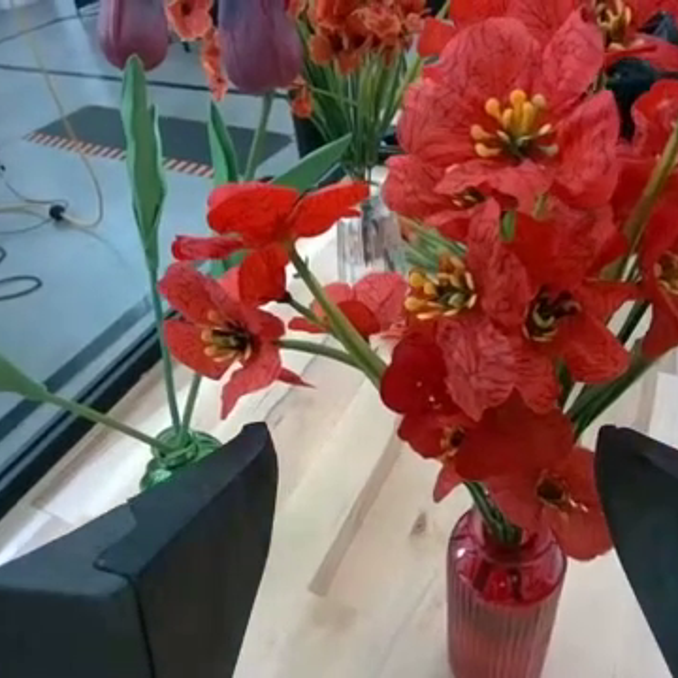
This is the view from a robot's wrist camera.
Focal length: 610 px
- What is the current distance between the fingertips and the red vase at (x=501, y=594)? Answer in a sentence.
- The distance from the fingertips to the red vase at (x=501, y=594) is 17.2 cm.
